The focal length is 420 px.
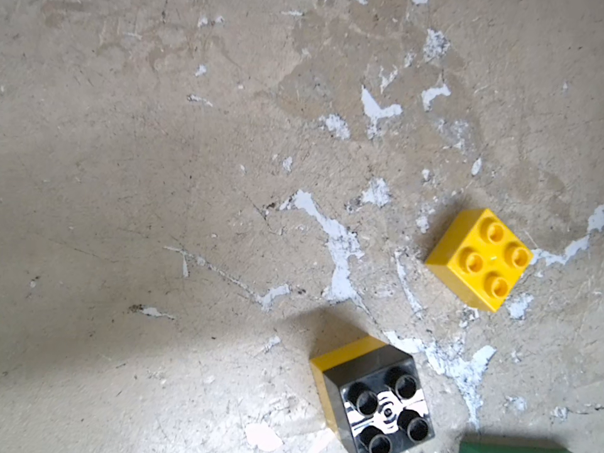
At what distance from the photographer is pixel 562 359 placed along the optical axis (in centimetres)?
23.1

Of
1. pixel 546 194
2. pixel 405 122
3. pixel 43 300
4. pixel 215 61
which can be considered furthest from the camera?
pixel 546 194

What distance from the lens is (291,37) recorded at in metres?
0.20

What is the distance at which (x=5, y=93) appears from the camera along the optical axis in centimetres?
16.4

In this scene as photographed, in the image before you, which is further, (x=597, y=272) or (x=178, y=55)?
(x=597, y=272)

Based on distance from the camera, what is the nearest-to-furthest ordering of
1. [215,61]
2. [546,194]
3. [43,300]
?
[43,300] → [215,61] → [546,194]

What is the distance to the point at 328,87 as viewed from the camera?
0.20 m

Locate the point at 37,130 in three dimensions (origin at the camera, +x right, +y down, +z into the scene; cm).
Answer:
(-10.9, -3.7, 16.6)

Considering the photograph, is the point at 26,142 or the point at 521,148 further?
the point at 521,148

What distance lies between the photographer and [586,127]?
0.24m

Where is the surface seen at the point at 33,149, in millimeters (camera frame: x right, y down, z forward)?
(-111, -29, 165)

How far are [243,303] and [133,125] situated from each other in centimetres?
8.6

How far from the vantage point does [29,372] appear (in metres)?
0.16

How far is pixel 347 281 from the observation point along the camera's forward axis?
0.20 metres

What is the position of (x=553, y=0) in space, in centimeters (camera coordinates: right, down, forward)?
(12.7, -10.8, 23.7)

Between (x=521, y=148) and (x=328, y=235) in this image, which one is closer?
(x=328, y=235)

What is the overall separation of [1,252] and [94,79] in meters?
0.08

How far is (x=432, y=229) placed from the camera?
0.699 feet

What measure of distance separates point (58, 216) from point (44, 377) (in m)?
0.06

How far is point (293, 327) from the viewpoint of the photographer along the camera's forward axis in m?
0.19

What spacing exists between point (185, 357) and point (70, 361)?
0.05 metres

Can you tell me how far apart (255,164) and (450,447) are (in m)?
0.16

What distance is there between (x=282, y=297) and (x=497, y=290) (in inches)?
3.81
